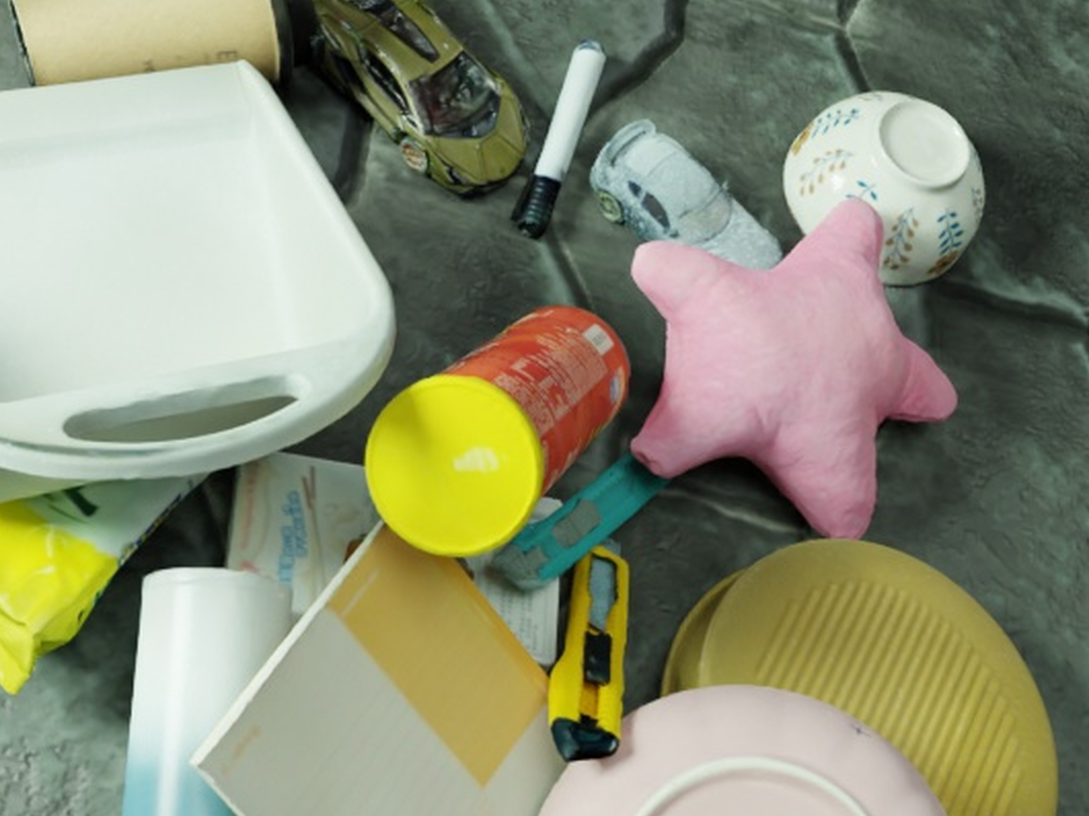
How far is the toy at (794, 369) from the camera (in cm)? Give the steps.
Opposite edges: (850, 199), (850, 540)
Actual size across the view ≈ 17.1 cm
Size in the image = 540 - 199 = 341 px
Focal length ≈ 1890 px
Distance from the camera = focal length × actual size / size in the image = 1890 × 17.1 / 341 = 94.8 cm
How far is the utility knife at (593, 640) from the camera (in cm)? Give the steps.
Opposite edges: (593, 548), (582, 760)
Actual size across the view ≈ 9.6 cm
Size in the image = √((593 - 582)² + (760 - 548)²) = 212 px
Distance from the camera = focal length × actual size / size in the image = 1890 × 9.6 / 212 = 85.6 cm
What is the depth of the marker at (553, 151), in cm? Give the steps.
Opposite edges: (594, 41), (524, 235)
Actual size across the view ≈ 11.1 cm
Size in the image = √((594 - 524)² + (235 - 41)²) = 206 px
Distance from the camera = focal length × actual size / size in the image = 1890 × 11.1 / 206 = 101.8 cm
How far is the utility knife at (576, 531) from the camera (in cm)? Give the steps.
Opposite edges: (504, 581), (648, 469)
Actual size across the view ≈ 8.8 cm
Size in the image = √((648 - 504)² + (581 - 469)²) = 182 px
Distance from the camera = focal length × actual size / size in the image = 1890 × 8.8 / 182 = 91.4 cm
